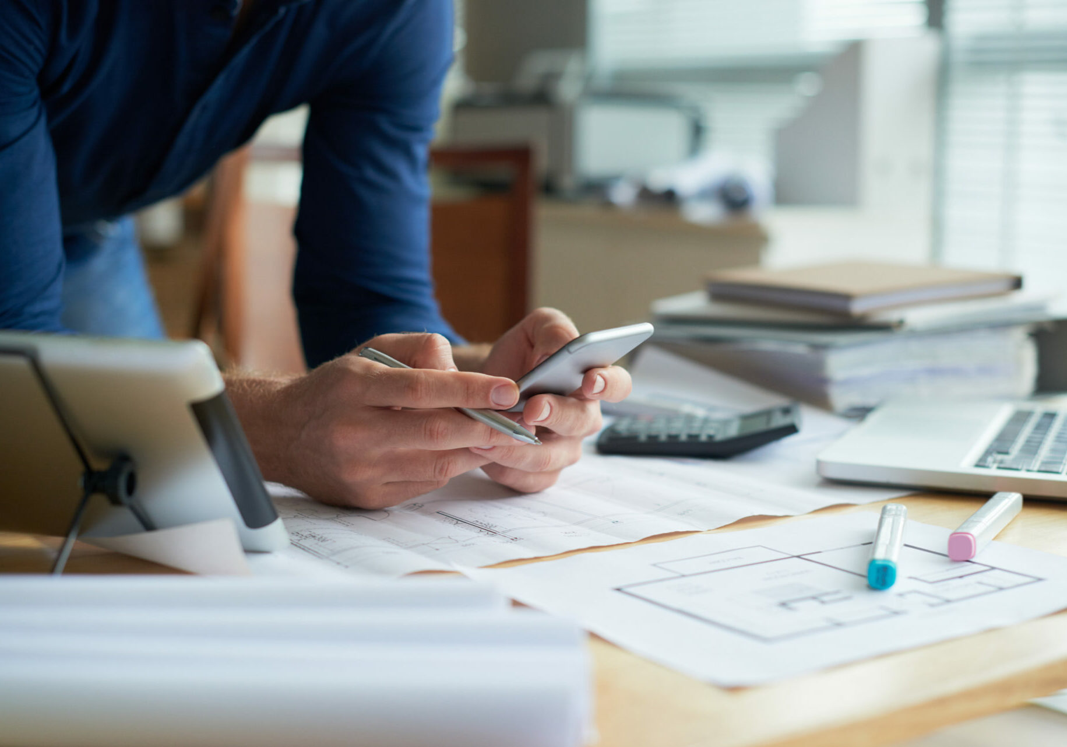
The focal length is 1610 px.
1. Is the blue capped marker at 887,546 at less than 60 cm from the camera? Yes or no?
no
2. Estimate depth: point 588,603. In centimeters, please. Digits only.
89.9
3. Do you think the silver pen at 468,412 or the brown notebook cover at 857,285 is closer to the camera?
silver pen
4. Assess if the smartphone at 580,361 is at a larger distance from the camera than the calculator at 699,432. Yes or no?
no
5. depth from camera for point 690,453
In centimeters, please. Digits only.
123.5
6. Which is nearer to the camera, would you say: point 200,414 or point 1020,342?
point 200,414
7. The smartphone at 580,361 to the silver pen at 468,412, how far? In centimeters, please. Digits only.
8.1
